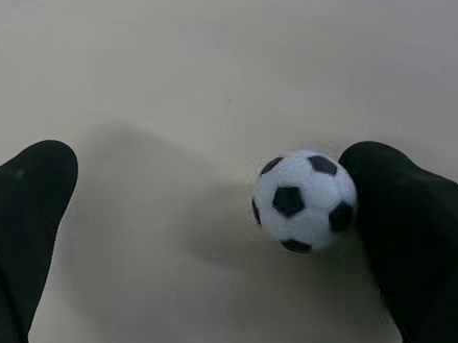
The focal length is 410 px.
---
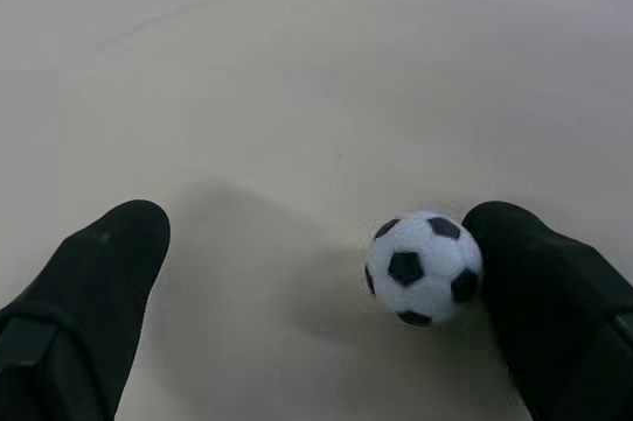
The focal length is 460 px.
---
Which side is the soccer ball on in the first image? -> Right
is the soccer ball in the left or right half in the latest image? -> Right
